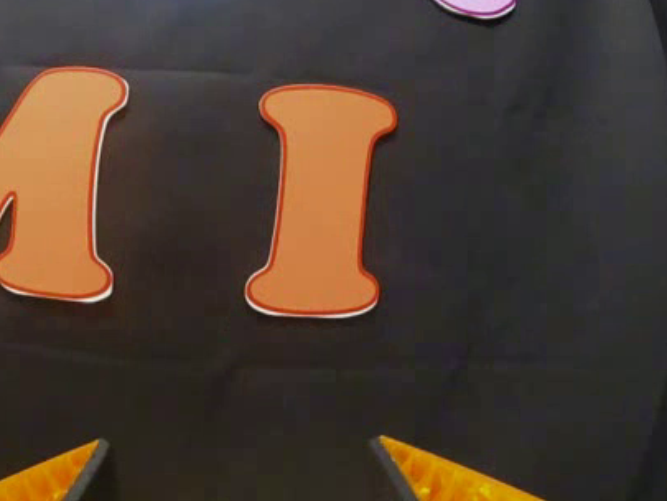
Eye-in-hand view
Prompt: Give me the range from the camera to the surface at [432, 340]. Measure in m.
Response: 0.647 m

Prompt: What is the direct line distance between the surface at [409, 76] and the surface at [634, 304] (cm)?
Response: 50.6 cm

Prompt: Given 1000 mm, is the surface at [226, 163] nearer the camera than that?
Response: yep

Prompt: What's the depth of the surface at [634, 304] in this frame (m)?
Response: 0.707 m

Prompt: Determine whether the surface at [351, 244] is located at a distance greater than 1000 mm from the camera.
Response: nope

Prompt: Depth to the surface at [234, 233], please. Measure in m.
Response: 0.583 m

